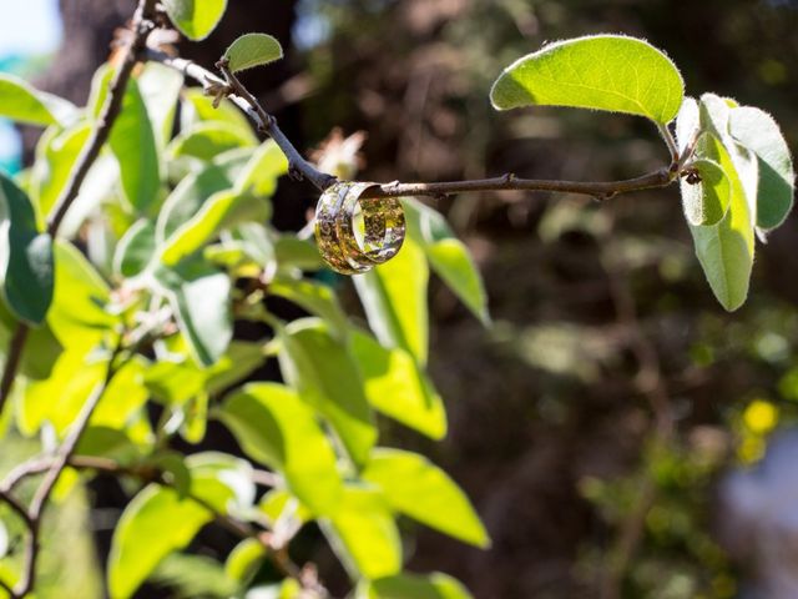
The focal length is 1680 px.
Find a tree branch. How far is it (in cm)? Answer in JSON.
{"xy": [404, 187], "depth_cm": 36.6}
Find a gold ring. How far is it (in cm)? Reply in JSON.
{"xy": [357, 227], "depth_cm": 38.7}
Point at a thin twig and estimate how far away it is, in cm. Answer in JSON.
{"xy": [249, 111], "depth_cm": 39.7}
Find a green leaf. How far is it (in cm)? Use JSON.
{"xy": [595, 77], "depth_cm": 39.9}
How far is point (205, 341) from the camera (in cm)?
52.5
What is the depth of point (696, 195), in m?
0.39
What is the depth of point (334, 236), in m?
0.38
